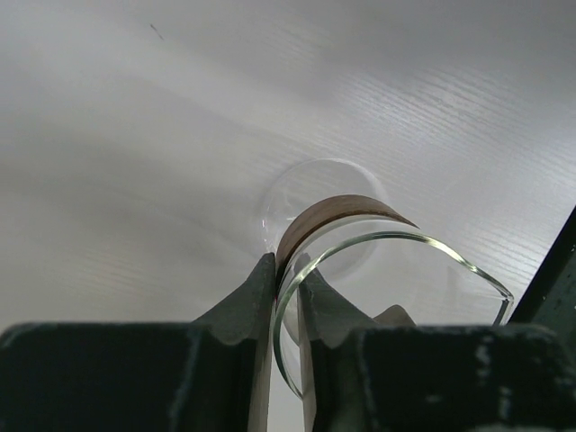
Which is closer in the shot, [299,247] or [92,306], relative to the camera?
[299,247]

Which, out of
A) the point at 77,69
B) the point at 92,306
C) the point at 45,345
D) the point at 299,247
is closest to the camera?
the point at 45,345

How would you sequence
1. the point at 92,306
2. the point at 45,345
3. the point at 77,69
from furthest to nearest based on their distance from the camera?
the point at 92,306 > the point at 77,69 > the point at 45,345

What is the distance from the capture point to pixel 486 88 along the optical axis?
231 mm

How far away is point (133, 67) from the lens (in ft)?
0.689

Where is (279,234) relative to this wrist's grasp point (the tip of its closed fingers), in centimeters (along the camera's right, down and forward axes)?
(-0.6, -0.7, 9.3)

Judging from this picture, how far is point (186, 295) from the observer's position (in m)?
0.248

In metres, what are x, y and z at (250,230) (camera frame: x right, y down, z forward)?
(-0.028, 0.008, 0.241)

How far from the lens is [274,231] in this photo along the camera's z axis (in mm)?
242

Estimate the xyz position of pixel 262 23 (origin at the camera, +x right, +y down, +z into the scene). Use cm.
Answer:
(-1.7, -11.7, 21.0)

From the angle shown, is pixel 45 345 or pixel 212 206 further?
pixel 212 206

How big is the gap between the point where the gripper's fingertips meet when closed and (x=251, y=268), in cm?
10.3

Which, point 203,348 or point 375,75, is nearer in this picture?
point 203,348

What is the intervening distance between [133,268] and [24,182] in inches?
3.38

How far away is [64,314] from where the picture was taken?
24.4cm

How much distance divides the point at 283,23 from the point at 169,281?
0.183 m

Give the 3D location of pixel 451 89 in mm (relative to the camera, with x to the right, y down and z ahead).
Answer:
(105, -85, 229)

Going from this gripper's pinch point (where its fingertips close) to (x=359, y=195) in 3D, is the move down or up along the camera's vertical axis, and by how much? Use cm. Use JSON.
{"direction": "up", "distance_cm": 3.3}

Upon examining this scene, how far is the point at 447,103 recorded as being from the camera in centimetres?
23.1

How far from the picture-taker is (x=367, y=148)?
0.767ft

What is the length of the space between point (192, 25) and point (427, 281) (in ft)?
0.769

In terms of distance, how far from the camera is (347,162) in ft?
0.771

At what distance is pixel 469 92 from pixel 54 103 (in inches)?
10.33

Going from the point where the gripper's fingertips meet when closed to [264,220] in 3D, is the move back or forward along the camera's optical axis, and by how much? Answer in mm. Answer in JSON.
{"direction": "forward", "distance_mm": 90}

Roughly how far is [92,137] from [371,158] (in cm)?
17.9

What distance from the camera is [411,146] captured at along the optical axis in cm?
23.6

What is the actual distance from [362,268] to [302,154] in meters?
0.093
